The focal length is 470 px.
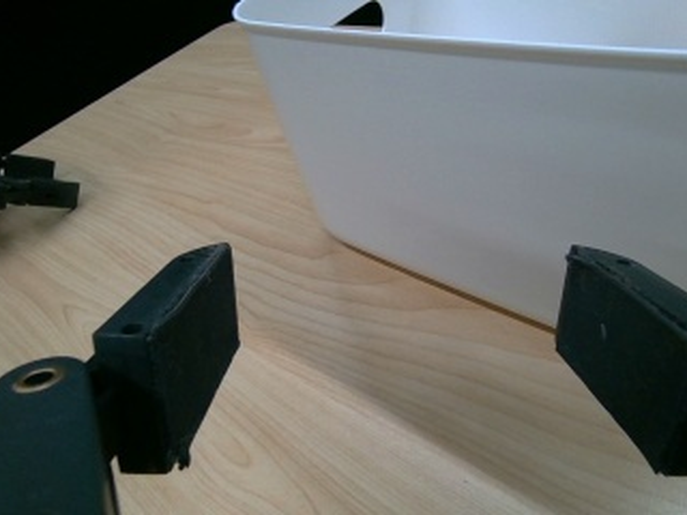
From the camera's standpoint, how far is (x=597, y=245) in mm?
168

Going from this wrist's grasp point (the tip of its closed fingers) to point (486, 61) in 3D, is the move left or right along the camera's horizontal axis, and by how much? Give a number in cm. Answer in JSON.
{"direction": "right", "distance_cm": 3.1}

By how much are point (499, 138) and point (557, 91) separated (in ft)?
0.092

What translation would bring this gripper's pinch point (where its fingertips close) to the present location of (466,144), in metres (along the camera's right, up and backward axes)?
(0.033, 0.048, -0.060)

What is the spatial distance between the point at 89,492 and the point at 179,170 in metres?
0.423

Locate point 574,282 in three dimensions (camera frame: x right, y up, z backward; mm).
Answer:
(47, -5, -93)

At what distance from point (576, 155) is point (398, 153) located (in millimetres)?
75

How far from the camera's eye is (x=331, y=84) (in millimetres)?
195

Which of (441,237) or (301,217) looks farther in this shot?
(301,217)

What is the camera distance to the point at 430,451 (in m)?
0.206

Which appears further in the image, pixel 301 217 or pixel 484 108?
pixel 301 217

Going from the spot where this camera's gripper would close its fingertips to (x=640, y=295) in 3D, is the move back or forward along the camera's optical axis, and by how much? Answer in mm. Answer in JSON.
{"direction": "back", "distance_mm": 36}

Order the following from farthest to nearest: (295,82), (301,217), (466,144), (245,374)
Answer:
(301,217)
(245,374)
(295,82)
(466,144)

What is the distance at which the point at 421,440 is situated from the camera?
0.691ft

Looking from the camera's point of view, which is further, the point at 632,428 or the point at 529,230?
the point at 529,230

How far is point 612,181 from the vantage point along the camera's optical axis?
0.476ft

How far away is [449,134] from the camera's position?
0.566ft

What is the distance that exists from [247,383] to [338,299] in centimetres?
7.0

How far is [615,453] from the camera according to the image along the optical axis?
18.7 cm

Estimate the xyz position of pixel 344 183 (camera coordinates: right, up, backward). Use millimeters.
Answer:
(1, 39, -246)

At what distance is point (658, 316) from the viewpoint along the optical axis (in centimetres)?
7.1

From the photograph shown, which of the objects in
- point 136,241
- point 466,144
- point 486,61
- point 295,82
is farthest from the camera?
point 136,241

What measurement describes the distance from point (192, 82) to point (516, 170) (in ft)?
1.700

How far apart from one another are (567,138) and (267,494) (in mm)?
191

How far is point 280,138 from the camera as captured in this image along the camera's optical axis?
432 millimetres

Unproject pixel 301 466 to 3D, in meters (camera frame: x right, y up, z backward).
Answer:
(-0.019, -0.097, -0.216)

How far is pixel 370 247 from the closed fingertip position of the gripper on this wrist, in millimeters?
167
